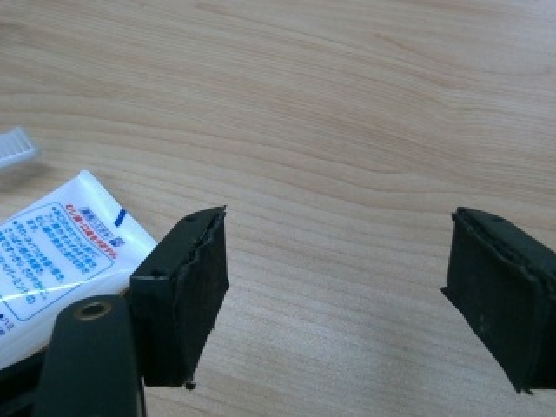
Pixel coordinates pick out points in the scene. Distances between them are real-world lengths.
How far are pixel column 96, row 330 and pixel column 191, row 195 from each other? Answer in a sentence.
In the real scene, pixel column 96, row 330 and pixel column 191, row 195 are separated by 10.8 cm, point to point.

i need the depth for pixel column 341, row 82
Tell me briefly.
Pixel column 341, row 82 sits 19.9 cm from the camera.

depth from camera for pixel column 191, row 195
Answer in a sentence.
The z-distance from the camera to pixel column 191, row 195 is 16.8 cm.

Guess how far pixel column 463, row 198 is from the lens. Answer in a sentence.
From the lens, pixel column 463, row 198 is about 15.6 cm away.

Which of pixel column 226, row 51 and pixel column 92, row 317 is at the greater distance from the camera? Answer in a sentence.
Given pixel column 226, row 51 and pixel column 92, row 317, the farther one from the lens is pixel column 226, row 51.

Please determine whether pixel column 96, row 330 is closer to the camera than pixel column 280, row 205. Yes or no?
Yes.

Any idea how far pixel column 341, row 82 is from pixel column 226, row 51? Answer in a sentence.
As the crow flies, pixel column 341, row 82 to pixel column 226, row 51 is 7.0 cm.

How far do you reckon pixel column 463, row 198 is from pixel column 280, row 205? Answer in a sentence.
The vector from pixel column 463, row 198 to pixel column 280, row 205 has a length of 7.8 cm.

